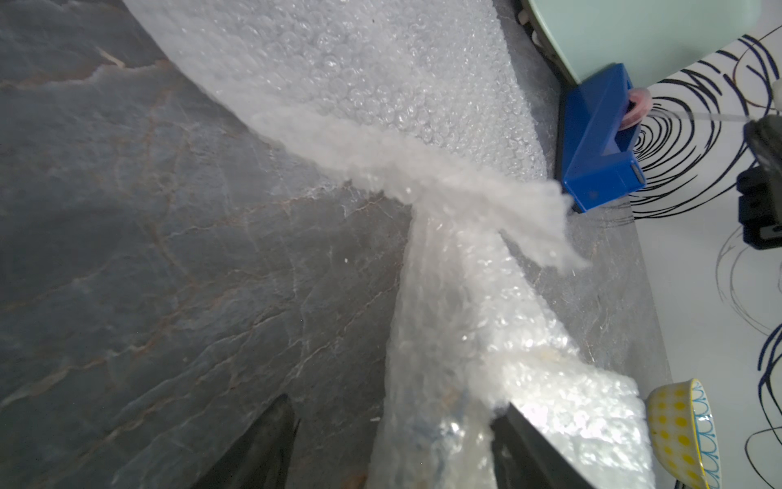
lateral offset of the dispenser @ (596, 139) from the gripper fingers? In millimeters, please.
Just about 214 mm right.
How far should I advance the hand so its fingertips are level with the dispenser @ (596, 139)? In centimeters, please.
I'd say 23.4 cm.
